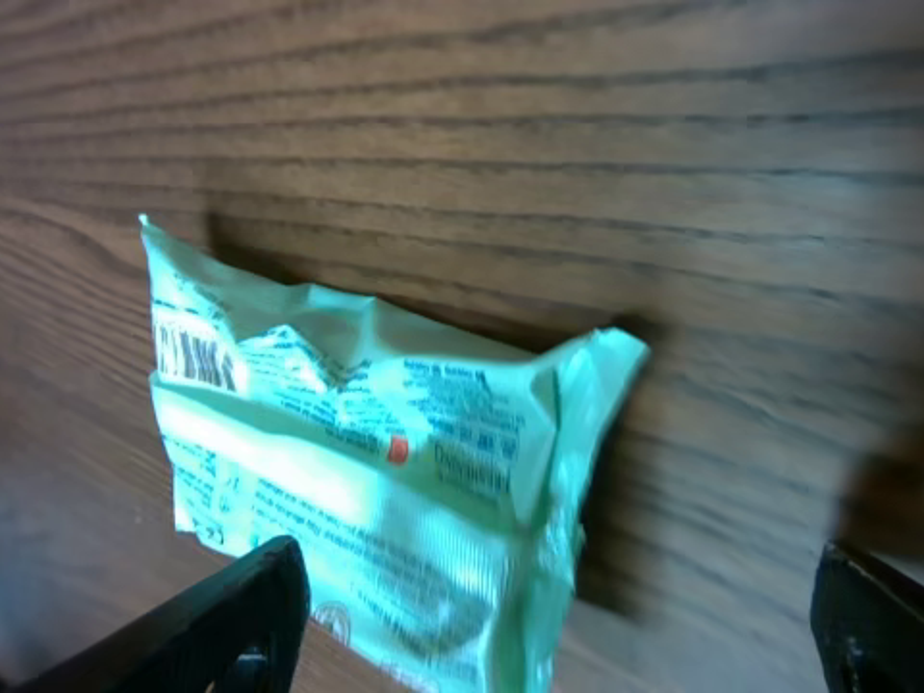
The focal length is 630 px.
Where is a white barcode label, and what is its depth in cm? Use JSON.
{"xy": [191, 355], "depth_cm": 13.9}
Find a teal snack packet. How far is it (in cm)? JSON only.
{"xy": [380, 436], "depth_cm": 11.5}
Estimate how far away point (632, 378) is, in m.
0.112
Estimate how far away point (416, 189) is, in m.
0.123
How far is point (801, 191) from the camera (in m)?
0.089
